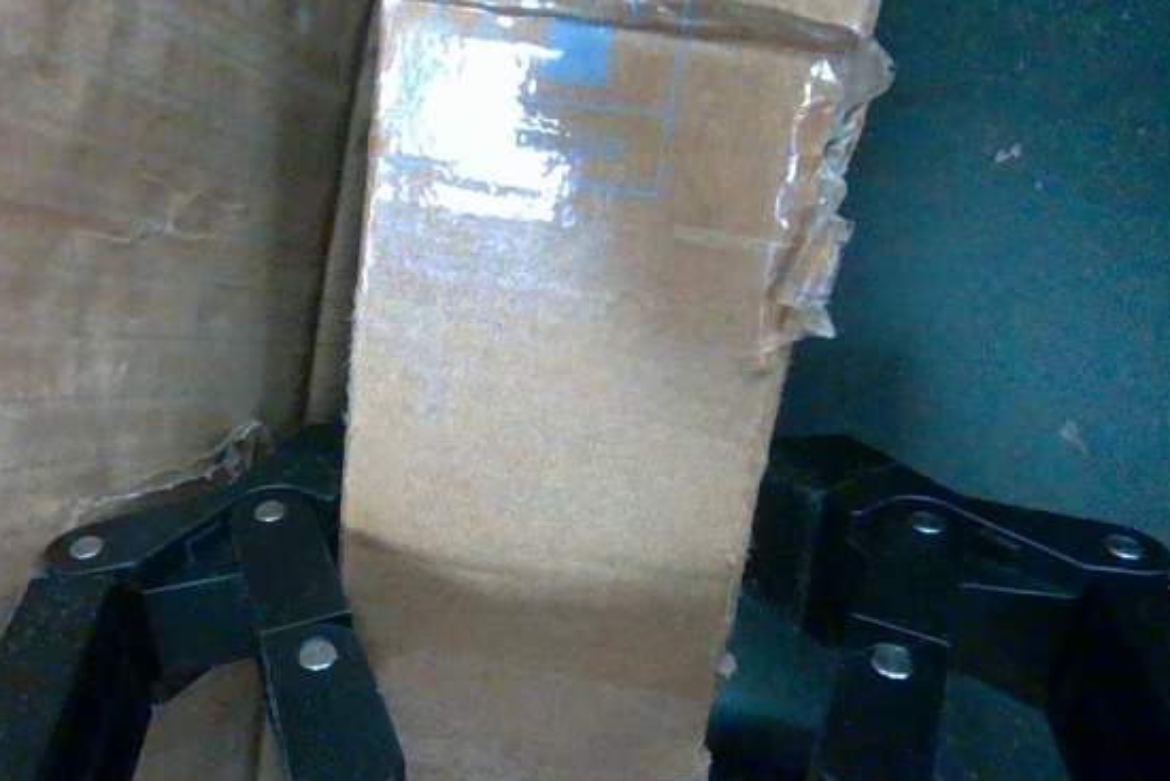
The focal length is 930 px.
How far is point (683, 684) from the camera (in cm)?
12.2
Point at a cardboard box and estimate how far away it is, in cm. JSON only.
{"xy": [634, 69], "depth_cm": 10.7}
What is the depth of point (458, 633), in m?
0.124
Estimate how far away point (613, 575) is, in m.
0.120
